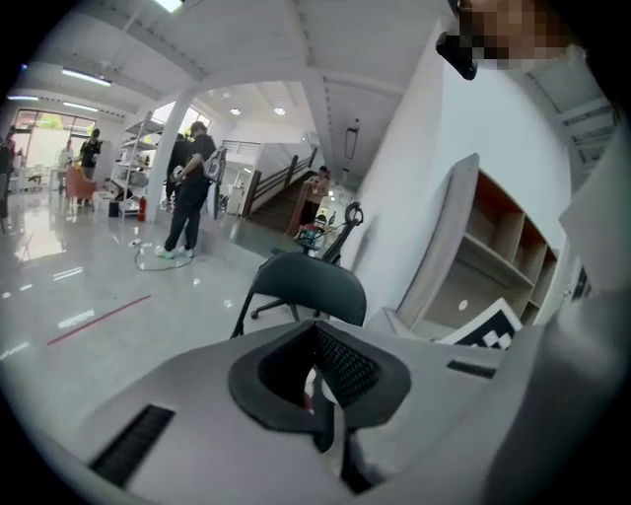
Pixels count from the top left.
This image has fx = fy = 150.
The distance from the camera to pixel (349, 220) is 102.5cm.
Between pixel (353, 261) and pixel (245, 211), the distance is 329.8cm.
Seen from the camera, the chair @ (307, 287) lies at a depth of 51.6cm.
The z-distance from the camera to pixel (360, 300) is 51.5cm.
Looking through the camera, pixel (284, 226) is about 376.5cm away.
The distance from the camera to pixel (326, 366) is 8.5cm.
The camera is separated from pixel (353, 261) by 134.6cm.
